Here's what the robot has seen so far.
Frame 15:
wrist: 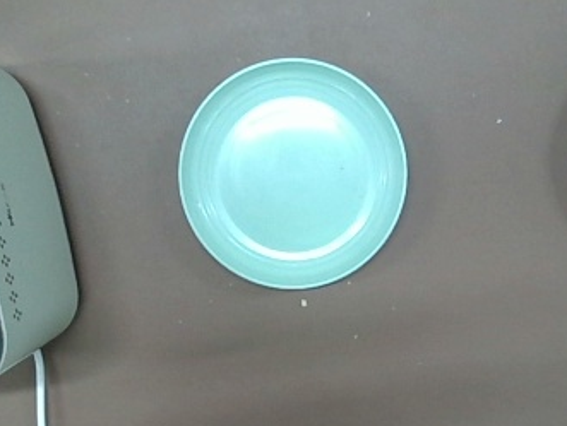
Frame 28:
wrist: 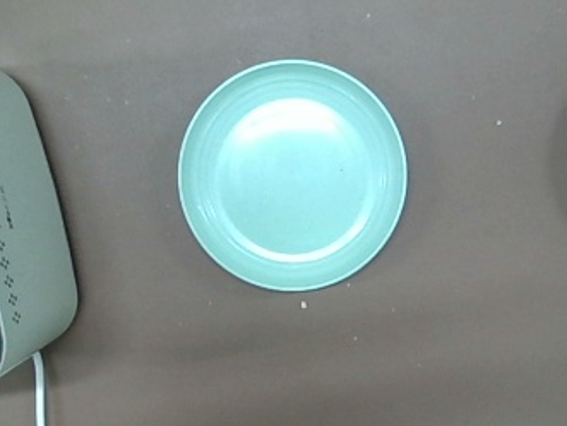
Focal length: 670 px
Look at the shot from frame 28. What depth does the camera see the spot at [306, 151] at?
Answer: Roughly 23.3 in.
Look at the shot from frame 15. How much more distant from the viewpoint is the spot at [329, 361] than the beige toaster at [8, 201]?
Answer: by 4.9 in
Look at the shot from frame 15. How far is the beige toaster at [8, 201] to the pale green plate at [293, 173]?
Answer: roughly 9.3 in
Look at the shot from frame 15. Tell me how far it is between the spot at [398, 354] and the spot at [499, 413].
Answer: 4.5 in or so.
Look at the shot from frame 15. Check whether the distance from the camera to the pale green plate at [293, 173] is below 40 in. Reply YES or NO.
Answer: YES
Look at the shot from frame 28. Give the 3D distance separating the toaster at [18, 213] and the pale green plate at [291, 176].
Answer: I'd say 9.0 in.
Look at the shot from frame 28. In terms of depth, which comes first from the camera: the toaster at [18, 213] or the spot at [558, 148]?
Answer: The closer one is the toaster at [18, 213].
